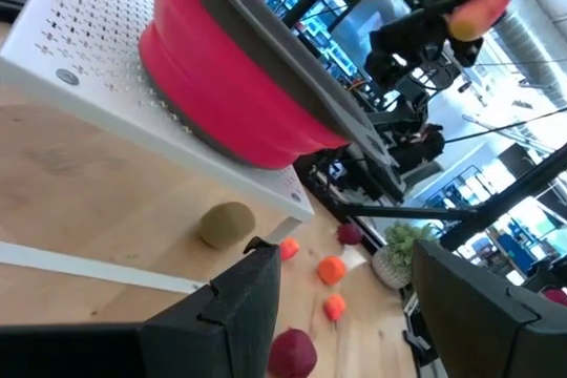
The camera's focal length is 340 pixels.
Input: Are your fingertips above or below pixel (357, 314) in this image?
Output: above
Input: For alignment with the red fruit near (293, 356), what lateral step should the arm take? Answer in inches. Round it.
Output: 1 to the left
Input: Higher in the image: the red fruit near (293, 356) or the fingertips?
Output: the fingertips
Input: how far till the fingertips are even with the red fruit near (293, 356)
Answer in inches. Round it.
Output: 6
